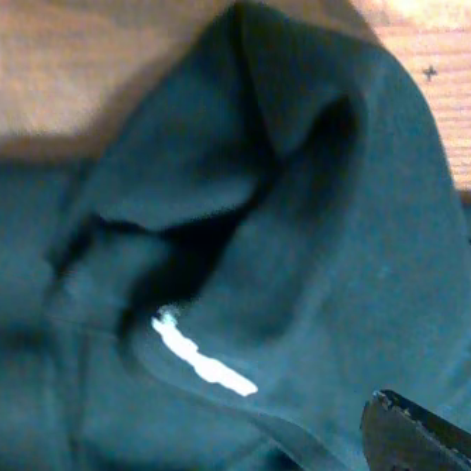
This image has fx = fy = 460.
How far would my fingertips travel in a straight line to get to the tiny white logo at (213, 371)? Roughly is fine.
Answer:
Approximately 3 in.
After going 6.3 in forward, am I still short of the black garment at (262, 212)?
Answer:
Nope.
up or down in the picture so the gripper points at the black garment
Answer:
Up, in the camera frame.
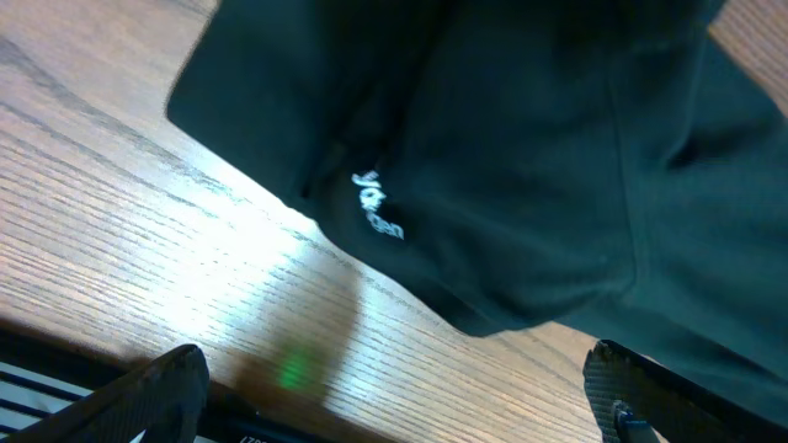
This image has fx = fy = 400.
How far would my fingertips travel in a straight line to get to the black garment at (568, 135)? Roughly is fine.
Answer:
Approximately 6 in.
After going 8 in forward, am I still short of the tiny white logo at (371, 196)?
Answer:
Nope.
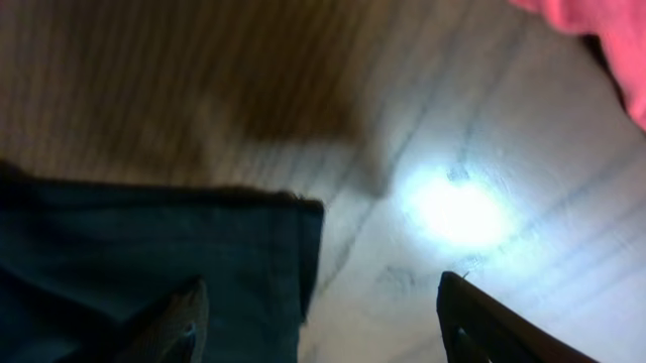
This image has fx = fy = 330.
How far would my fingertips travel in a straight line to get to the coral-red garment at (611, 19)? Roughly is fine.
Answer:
Approximately 4 in.
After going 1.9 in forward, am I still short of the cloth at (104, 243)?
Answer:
Nope.
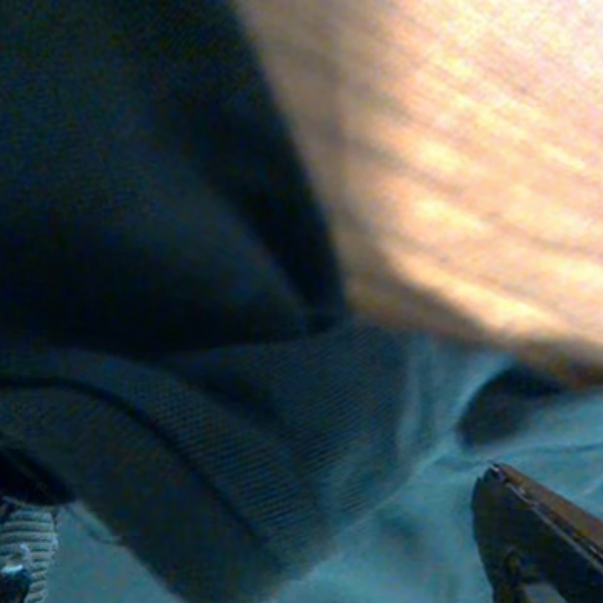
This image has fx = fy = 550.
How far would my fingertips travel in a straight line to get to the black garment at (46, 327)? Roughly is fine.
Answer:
Approximately 2 in.
